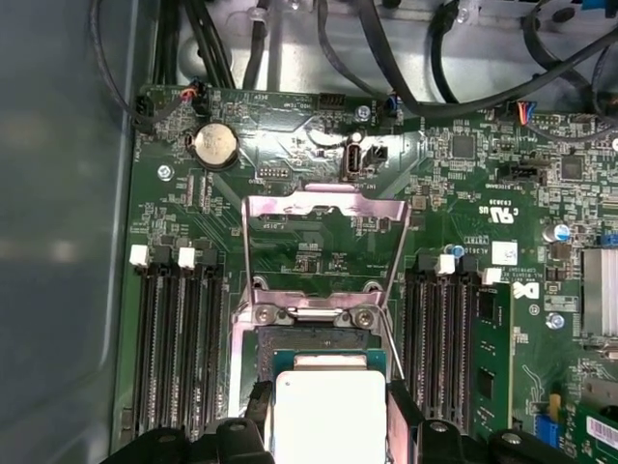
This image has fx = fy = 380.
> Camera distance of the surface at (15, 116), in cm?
10.9 cm
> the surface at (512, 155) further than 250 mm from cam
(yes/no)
no
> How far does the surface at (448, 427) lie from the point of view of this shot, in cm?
10.8 cm
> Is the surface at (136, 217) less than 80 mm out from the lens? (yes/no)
no
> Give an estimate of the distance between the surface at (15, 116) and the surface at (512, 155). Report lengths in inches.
8.2 in
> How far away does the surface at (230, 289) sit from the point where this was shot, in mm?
182 mm
